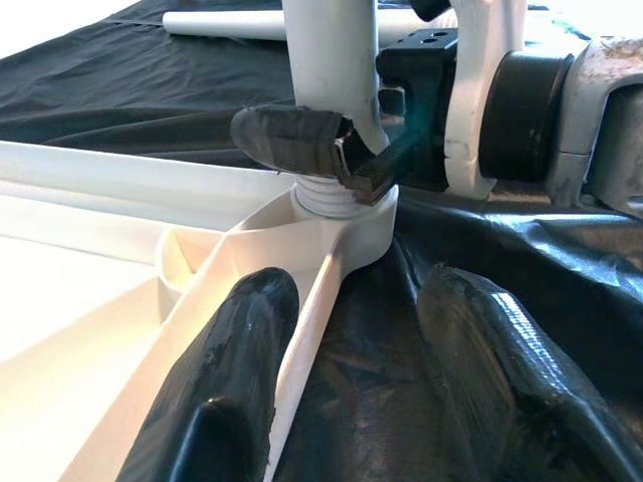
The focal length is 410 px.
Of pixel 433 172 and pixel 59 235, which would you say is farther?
pixel 59 235

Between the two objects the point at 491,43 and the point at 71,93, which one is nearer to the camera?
the point at 491,43

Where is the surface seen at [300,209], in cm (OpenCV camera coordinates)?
(-1.2, -1.5, 18.8)

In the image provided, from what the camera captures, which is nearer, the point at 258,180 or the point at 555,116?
the point at 555,116

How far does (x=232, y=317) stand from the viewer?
7.4 cm

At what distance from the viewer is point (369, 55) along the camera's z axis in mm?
145

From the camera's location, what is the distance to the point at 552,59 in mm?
122

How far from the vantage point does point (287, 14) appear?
14.3 centimetres

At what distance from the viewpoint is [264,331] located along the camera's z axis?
0.074m

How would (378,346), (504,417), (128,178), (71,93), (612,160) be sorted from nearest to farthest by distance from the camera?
(504,417)
(612,160)
(378,346)
(128,178)
(71,93)

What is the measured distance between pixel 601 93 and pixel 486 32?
0.036 meters

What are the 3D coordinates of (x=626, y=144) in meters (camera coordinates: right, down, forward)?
(0.082, -0.027, 0.111)

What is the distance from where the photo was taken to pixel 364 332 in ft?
0.559

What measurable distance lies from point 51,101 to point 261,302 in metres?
0.403

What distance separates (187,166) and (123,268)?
62 millimetres

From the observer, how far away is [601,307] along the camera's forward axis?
0.542 feet

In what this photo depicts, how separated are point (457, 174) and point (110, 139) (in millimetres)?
273

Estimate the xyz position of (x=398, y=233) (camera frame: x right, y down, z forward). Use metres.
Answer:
(0.038, -0.004, 0.215)

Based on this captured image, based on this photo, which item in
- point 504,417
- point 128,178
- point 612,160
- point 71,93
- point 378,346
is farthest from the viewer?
point 71,93

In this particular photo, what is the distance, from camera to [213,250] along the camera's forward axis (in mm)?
165

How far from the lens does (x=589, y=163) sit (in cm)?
12.1

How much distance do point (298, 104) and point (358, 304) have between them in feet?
0.292

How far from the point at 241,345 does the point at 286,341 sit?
0.025 meters
